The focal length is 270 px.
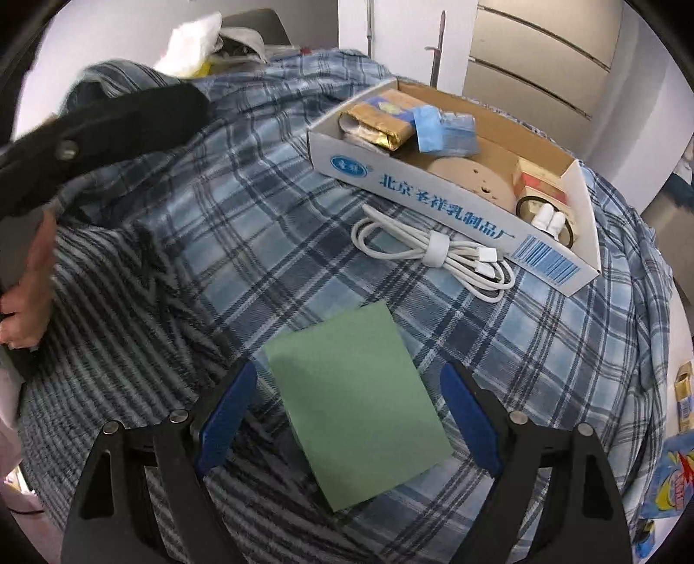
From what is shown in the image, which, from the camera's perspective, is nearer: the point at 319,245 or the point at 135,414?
the point at 135,414

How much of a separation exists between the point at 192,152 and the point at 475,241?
289 millimetres

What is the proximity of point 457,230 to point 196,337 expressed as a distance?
18.4 cm

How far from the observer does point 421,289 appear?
16.2cm

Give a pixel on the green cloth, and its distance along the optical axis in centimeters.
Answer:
[356, 399], 12.5 centimeters

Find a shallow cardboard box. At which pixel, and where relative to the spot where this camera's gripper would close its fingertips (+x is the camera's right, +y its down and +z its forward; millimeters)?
[438,191], offset (60, -101, 30)

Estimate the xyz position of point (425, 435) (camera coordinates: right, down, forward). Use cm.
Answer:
(4.1, 7.5, 11.8)

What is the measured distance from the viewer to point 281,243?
177 millimetres

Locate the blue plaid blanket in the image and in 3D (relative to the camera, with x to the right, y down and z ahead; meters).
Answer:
(243, 226), at (-0.077, -0.048, 0.186)

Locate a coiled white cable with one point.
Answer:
[438, 254]

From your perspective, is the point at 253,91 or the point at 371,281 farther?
the point at 253,91

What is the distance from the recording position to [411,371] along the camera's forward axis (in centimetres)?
13.2

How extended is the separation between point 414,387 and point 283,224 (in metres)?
0.14

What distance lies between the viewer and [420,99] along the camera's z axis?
0.841 ft

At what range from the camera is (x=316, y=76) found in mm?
299

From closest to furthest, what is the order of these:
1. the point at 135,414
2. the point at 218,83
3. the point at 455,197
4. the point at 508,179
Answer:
the point at 135,414 → the point at 455,197 → the point at 508,179 → the point at 218,83

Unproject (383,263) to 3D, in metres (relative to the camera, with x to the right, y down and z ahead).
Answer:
(0.024, -0.017, 0.169)

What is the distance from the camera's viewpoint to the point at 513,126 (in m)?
0.22

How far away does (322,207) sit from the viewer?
19.2 cm

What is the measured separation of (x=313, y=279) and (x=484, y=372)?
0.391 ft

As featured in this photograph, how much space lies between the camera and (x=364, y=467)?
110 millimetres

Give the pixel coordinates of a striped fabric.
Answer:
[109,330]
